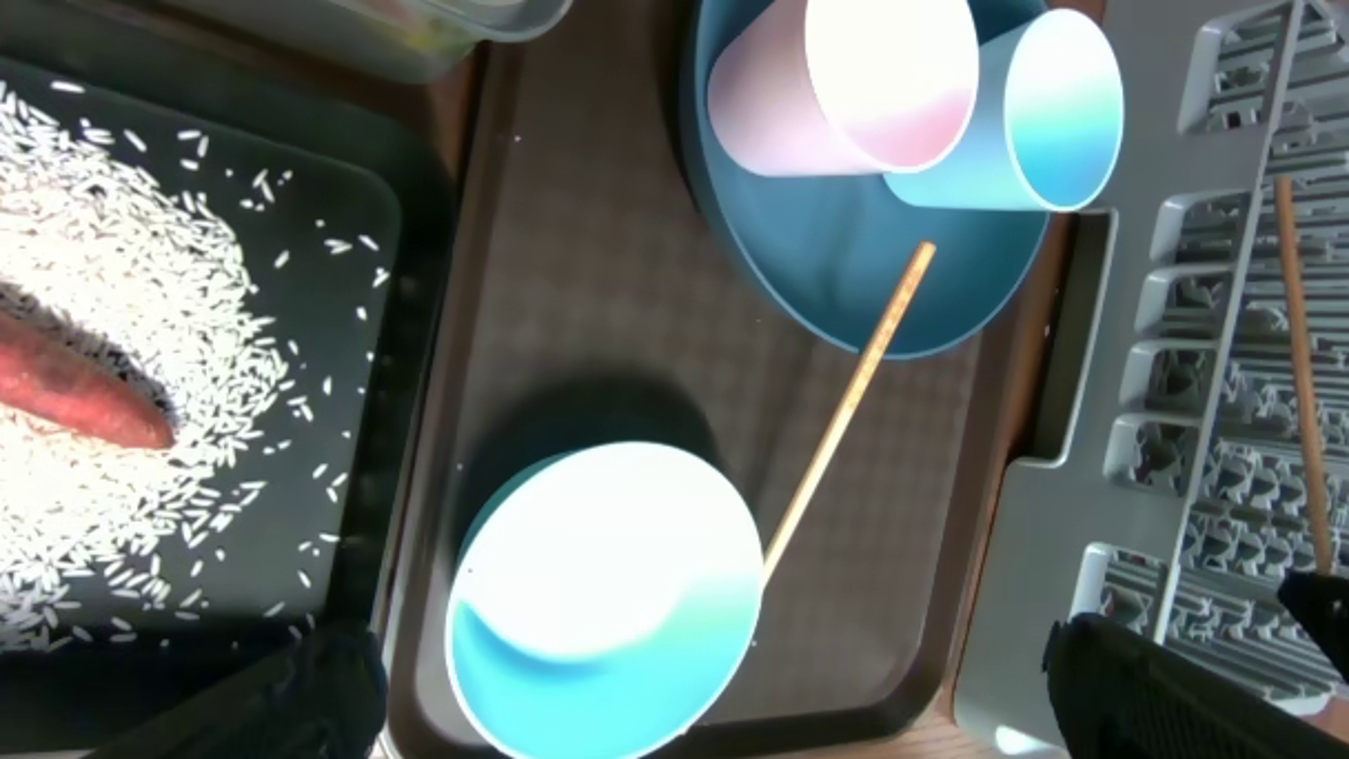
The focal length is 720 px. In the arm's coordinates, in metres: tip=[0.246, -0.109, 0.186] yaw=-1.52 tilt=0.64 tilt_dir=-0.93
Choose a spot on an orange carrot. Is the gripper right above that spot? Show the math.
Orange carrot: at (87, 389)
Going straight down, the gripper lands at: (429, 440)
Offset right in the image ≈ -0.089 m
Offset up in the image ≈ 0.023 m
Image right, in the arm's axes = (cos(yaw), sin(yaw)) = (cos(-1.52), sin(-1.52)) = (0.051, -0.999)
Image up, in the arm's axes = (-sin(yaw), cos(yaw)) = (0.999, 0.051)
Move = offset right × image right + offset up × image up = -0.089 × (0.051, -0.999) + 0.023 × (0.999, 0.051) = (0.018, 0.090) m
New position = tip + move = (0.246, -0.109) + (0.018, 0.090) = (0.264, -0.019) m
Distance to move = √(0.018² + 0.090²) = 0.092 m
Lined up (within 0.02 m)? 0.092 ≥ 0.02, so no
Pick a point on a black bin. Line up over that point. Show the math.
Black bin: at (407, 223)
Going straight down, the gripper lands at: (429, 440)
Offset right in the image ≈ -0.003 m
Offset up in the image ≈ 0.074 m
Image right, in the arm's axes = (cos(yaw), sin(yaw)) = (cos(-1.52), sin(-1.52)) = (0.051, -0.999)
Image up, in the arm's axes = (-sin(yaw), cos(yaw)) = (0.999, 0.051)
Move = offset right × image right + offset up × image up = -0.003 × (0.051, -0.999) + 0.074 × (0.999, 0.051) = (0.074, 0.007) m
New position = tip + move = (0.246, -0.109) + (0.074, 0.007) = (0.320, -0.102) m
Distance to move = √(0.074² + 0.007²) = 0.074 m
Lined up before the move (within 0.02 m)? 0.074 ≥ 0.02, so no
